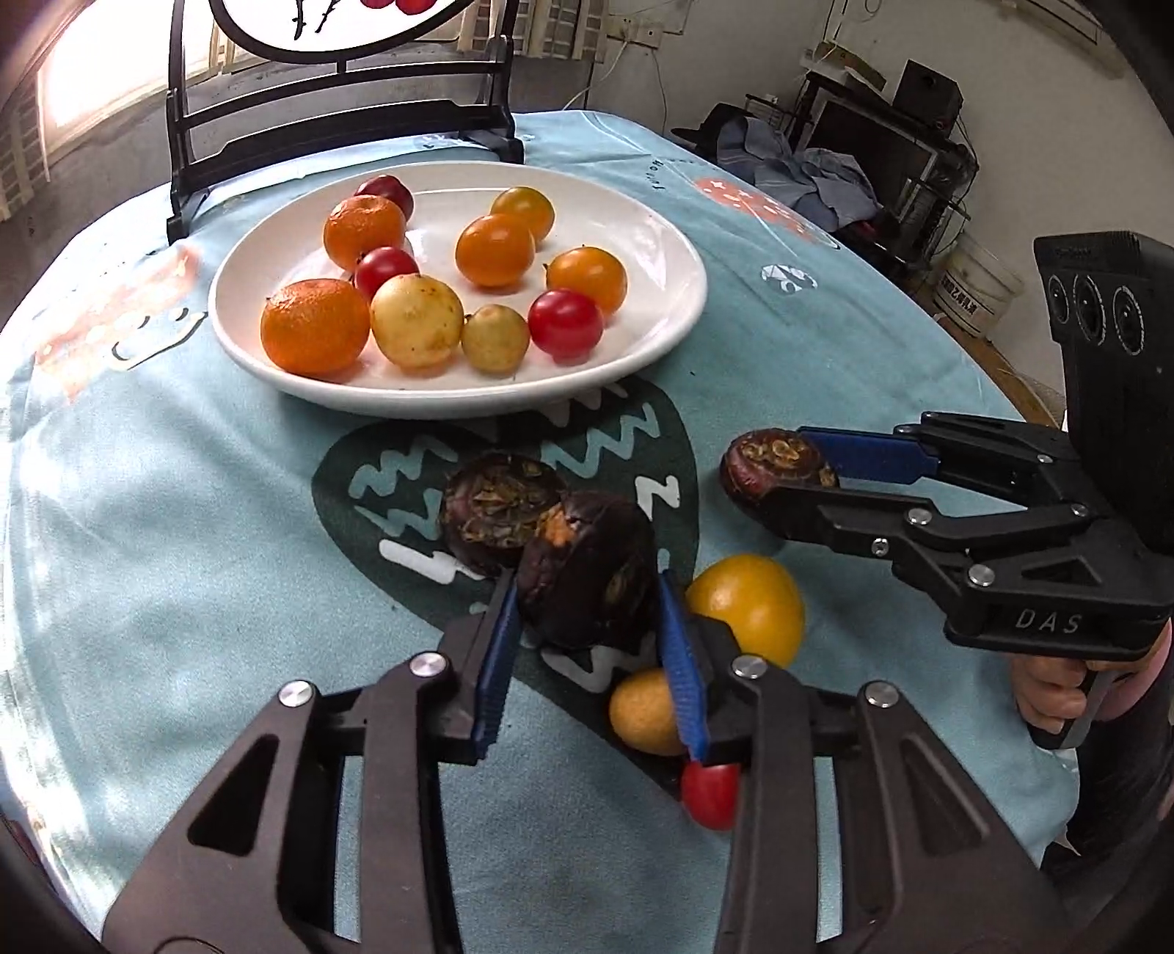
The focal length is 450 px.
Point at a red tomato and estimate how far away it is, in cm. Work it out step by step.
Position in the image: (564, 319)
Edge pixels: (535, 300), (594, 346)
Apparent span = sqrt((594 - 535)^2 + (346 - 300)^2) = 75 px
Physical span: about 3.0 cm
Depth = focal length * physical span / apparent span = 450 * 3.0 / 75 = 18.0 cm
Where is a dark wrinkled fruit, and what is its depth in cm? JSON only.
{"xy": [588, 564], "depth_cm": 10.6}
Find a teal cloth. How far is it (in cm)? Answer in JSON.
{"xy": [202, 531], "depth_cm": 11.6}
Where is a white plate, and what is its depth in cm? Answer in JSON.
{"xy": [279, 253], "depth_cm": 19.1}
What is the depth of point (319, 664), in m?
0.105
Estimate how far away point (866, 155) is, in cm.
95.3
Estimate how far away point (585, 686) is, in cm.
12.0
